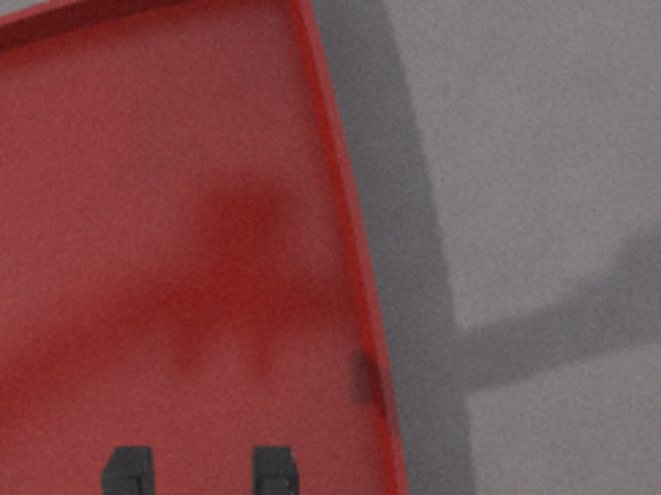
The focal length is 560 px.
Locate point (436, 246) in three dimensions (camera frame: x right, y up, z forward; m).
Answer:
(0.034, 0.000, 0.178)

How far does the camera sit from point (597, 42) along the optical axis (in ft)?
0.60

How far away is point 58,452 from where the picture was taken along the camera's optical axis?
6.35 inches

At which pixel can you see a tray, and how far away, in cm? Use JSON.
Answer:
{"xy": [107, 305], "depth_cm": 16.1}

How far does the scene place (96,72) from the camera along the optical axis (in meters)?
0.16

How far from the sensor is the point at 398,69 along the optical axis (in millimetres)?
173

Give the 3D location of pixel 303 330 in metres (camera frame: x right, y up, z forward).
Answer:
(-0.008, -0.025, 0.170)

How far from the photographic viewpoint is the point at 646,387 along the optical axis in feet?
0.64

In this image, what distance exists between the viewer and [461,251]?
0.18 metres

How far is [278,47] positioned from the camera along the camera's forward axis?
6.46 inches

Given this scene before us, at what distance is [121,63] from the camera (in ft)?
0.52
